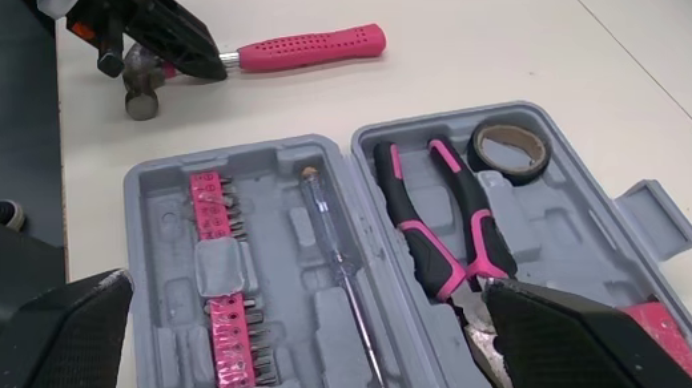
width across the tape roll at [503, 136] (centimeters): 4.3
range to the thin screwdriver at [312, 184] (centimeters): 28.9
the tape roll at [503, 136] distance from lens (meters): 0.307
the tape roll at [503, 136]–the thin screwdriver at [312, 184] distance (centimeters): 12.0
